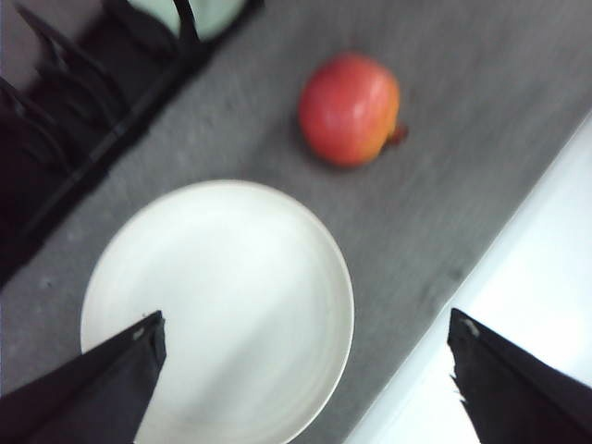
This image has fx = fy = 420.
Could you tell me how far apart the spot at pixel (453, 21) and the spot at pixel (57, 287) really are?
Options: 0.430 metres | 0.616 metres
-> 0.430 metres
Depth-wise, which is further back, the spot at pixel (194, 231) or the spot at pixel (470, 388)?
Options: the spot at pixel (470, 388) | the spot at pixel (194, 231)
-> the spot at pixel (194, 231)
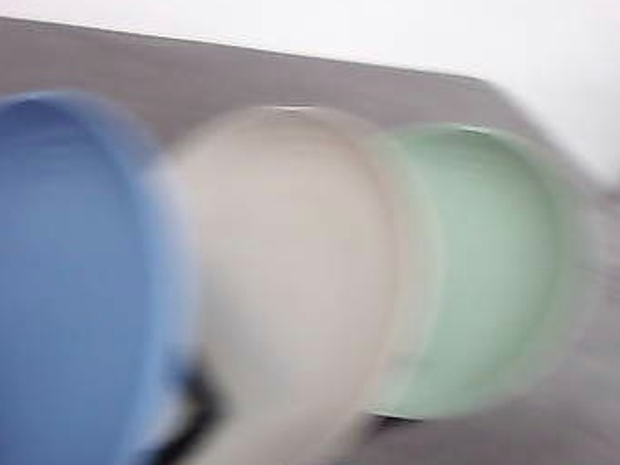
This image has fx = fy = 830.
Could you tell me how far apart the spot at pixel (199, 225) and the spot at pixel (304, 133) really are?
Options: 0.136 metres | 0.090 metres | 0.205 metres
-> 0.090 metres
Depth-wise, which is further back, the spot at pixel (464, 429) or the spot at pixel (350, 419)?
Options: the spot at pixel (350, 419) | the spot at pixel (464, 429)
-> the spot at pixel (464, 429)
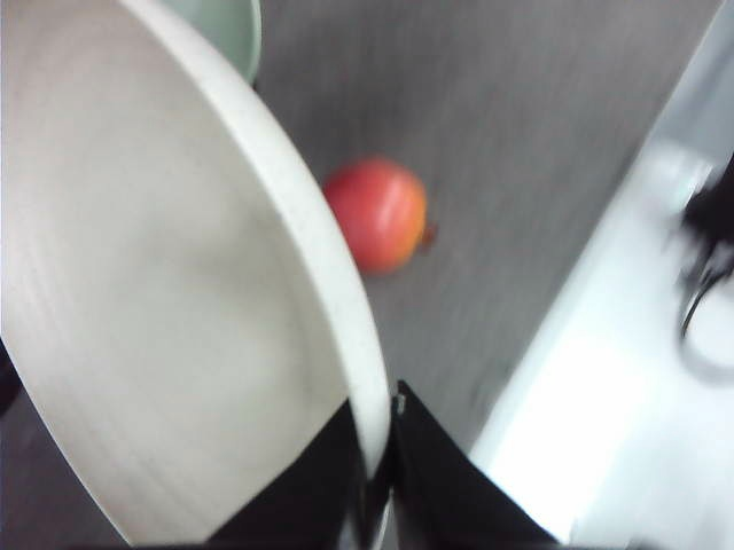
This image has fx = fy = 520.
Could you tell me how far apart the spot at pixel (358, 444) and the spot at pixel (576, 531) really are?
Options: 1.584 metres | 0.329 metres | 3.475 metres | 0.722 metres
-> 0.329 metres
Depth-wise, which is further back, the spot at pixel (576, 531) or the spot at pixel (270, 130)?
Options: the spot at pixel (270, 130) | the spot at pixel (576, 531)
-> the spot at pixel (576, 531)
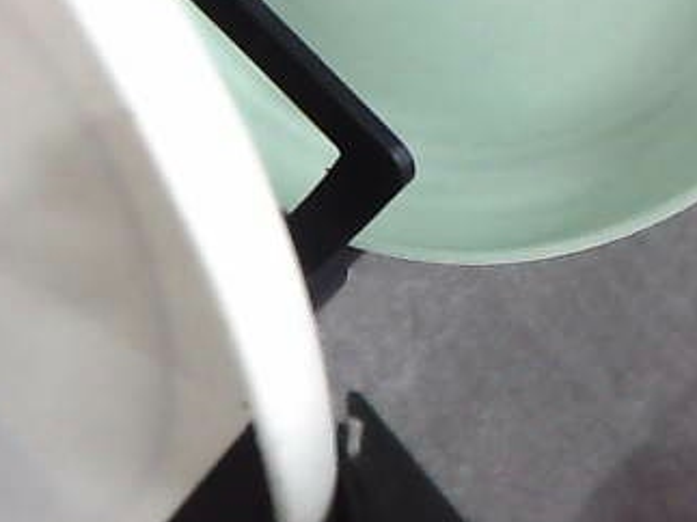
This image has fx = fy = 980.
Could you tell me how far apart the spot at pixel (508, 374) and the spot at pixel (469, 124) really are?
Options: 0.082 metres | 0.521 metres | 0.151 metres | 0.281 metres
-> 0.082 metres
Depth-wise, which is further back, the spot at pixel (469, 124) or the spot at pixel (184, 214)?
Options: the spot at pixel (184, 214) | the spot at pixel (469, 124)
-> the spot at pixel (469, 124)
